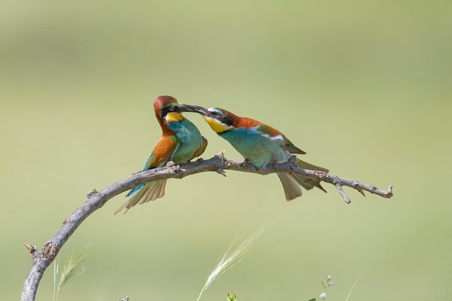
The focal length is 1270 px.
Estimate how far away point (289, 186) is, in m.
1.993
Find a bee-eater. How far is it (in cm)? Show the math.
Pixel: (259, 146)
Endpoints: (184, 105), (326, 191)
Span in the image = sqrt((326 - 184)**2 + (191 - 105)**2) = 166 px
Real span ~ 25.0 cm
Depth = focal length * real span / span in the image = 1270 * 25.0 / 166 = 191.3 cm
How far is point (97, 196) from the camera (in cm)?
161.8
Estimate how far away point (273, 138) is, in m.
1.918
